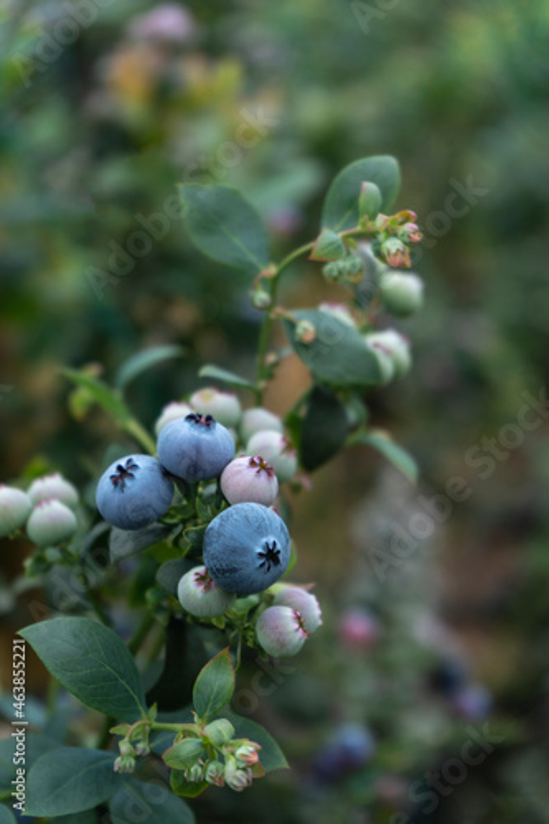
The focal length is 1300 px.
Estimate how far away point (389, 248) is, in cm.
23.9
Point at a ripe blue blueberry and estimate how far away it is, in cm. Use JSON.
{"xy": [246, 547], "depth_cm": 21.9}
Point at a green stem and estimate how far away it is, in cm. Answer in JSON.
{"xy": [269, 317], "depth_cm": 27.1}
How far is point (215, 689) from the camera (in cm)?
22.3
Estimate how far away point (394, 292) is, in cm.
29.2
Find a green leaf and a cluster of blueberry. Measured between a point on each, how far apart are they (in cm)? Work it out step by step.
Green leaf: pixel (89, 664), depth ≈ 23.0 cm
Cluster of blueberry: pixel (238, 524), depth ≈ 22.0 cm
Gap in the image plane ≈ 3.7 cm
Depth gap = 23.0 − 22.0 = 1.0 cm
Total distance = √(gap in the image plane² + depth gap²) = √(3.7² + 1.0²) = 3.8 cm
